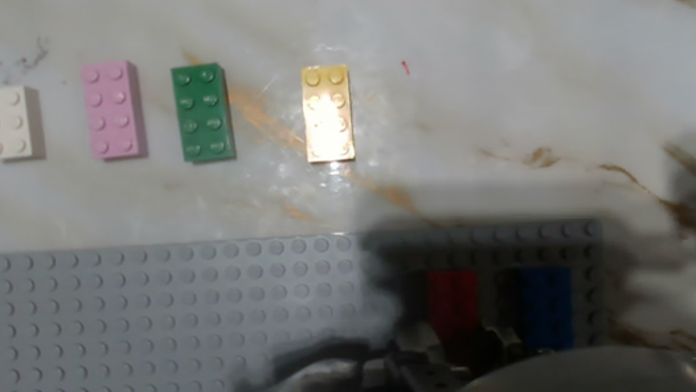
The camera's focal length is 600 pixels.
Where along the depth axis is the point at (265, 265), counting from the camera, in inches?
8.4 inches
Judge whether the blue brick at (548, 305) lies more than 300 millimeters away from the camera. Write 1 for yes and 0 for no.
0
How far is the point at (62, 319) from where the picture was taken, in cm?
21.2 centimeters
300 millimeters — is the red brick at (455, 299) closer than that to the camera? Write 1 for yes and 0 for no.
1
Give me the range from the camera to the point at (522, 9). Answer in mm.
214 millimeters
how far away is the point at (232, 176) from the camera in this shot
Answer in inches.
8.4 inches
